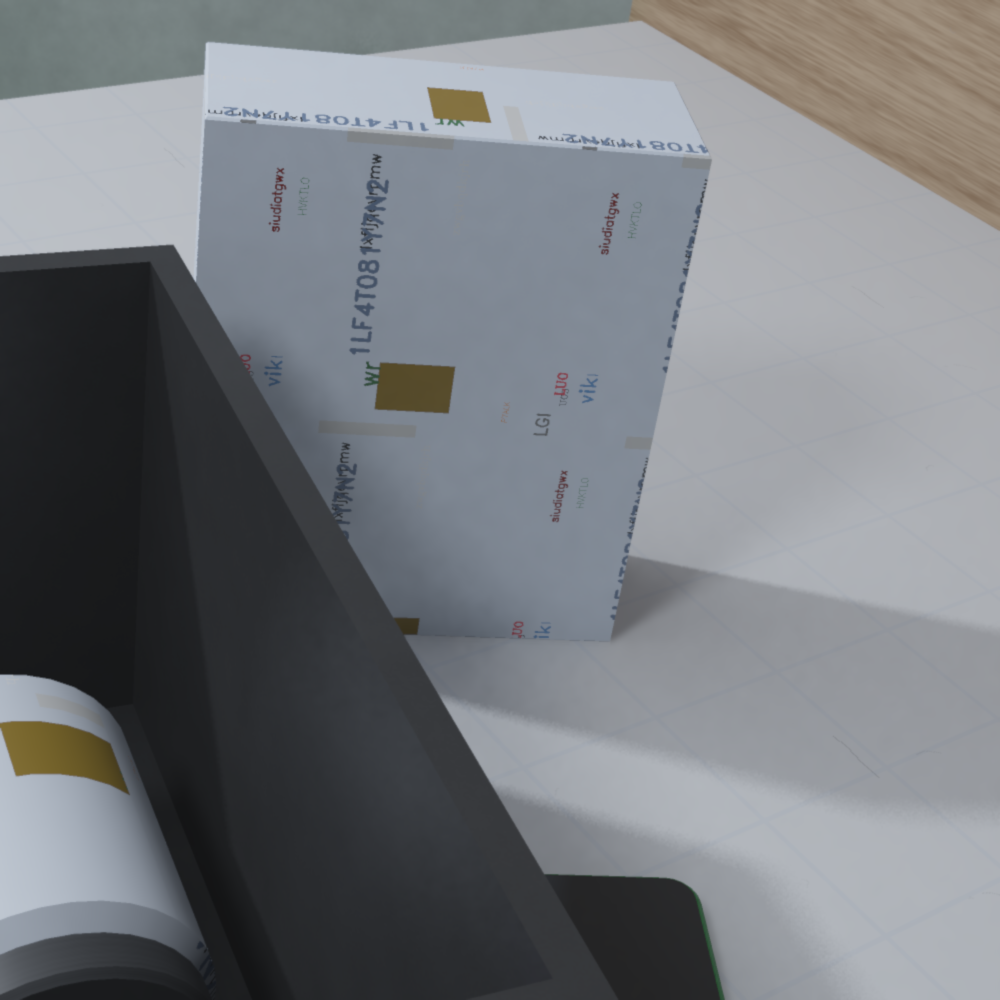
estimated depth of point 817,989: 59.0 centimetres
est. distance point 796,58 to point 275,733: 79.2 centimetres
shallower of point 494,464 and point 152,248: point 152,248
sensor-to-box near 456,312 distance: 63.2 centimetres
point 796,58-point 275,733 closer to camera: point 275,733
straight-line distance the box near 456,312 to point 817,989: 24.2 centimetres
depth reading for point 30,529: 59.4 centimetres
